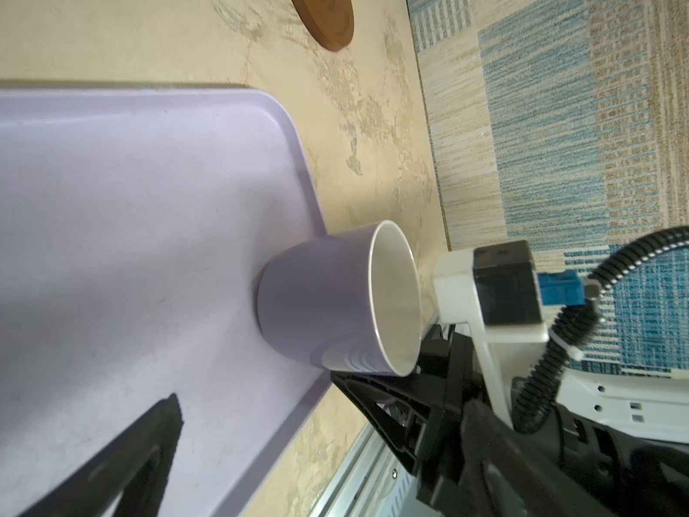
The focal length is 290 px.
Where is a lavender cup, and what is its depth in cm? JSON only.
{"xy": [317, 305], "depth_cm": 17.2}
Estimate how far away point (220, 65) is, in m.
0.204
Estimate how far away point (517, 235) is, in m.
0.576
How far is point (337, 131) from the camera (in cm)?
31.4
